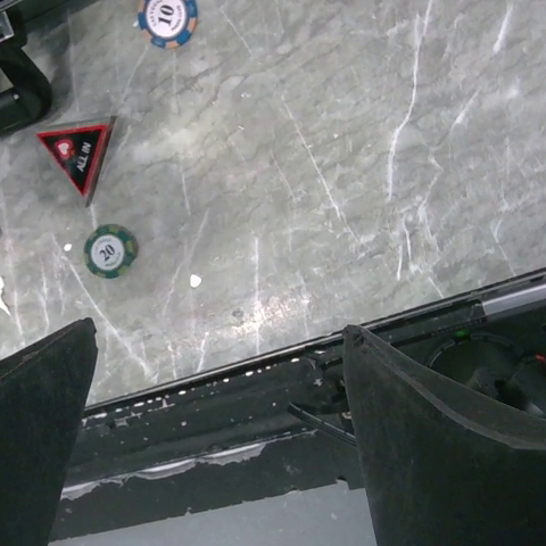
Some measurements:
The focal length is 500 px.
Prompt: how far do I still have to push forward to be even with the blue chip
Tell me briefly.
Response: The blue chip: 248 millimetres.

Prompt: How far do I need to slide sideways to line up with the blue chip? Tell me briefly.
Response: Maybe 35 millimetres left.

